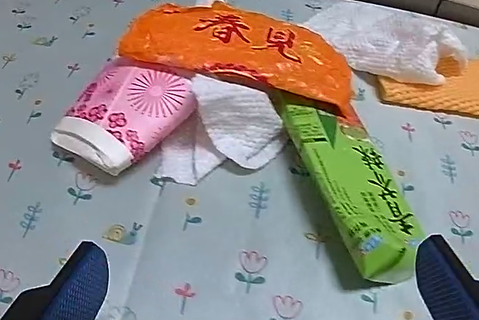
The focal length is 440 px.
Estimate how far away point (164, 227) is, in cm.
23.1
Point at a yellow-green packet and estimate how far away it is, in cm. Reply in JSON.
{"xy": [376, 224], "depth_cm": 20.8}
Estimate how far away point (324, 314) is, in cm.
20.5
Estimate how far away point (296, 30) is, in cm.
28.8
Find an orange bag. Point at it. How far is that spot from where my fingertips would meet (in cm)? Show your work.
Where the fingertips would meet: at (257, 234), depth: about 13.1 cm
Orange bag: at (220, 39), depth: about 25.9 cm
Ahead = object depth - fingertip depth = 25.9 - 13.1 = 12.8 cm
Right of the fingertips: about -2.3 cm
Down from the fingertips: about -8.4 cm
Distance = sqrt(ahead^2 + right^2 + down^2) = sqrt(12.8^2 + (-2.3)^2 + (-8.4)^2) = 15.5 cm
